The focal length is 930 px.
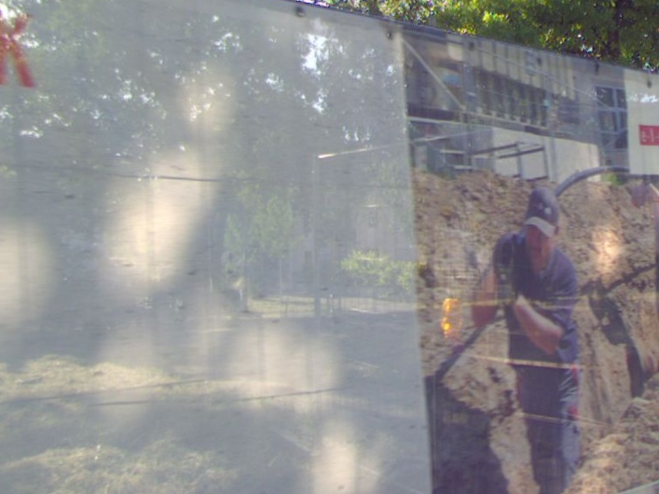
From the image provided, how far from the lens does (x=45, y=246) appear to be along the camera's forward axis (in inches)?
53.2

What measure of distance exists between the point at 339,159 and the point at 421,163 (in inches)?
11.9

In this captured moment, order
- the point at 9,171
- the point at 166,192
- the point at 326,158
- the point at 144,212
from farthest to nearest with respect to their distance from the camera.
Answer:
the point at 326,158
the point at 144,212
the point at 166,192
the point at 9,171

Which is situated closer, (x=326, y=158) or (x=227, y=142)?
(x=227, y=142)

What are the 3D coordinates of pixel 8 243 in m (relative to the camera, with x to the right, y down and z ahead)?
(-0.44, 0.00, 1.35)

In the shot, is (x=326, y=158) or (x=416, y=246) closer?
(x=326, y=158)

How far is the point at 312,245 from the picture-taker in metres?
1.83

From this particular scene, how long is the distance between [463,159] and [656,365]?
8.98 metres

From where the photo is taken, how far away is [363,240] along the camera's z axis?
1.77 metres

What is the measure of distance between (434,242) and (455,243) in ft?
0.14

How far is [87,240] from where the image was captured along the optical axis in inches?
56.5

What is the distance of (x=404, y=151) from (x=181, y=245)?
542 millimetres

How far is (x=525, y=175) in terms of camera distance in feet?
6.65

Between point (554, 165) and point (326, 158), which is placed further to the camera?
point (554, 165)

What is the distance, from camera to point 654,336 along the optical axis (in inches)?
507

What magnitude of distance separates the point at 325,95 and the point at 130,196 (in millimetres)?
528

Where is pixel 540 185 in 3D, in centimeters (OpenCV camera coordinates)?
(46, -13, 198)

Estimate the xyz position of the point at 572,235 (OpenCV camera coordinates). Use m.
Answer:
(0.57, -0.03, 2.12)

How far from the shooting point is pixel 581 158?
7.42 feet

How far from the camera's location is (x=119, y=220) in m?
1.49

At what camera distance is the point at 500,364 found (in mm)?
7557

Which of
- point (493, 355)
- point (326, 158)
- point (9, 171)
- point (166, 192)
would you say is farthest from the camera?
point (493, 355)

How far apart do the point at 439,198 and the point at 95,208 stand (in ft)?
2.69
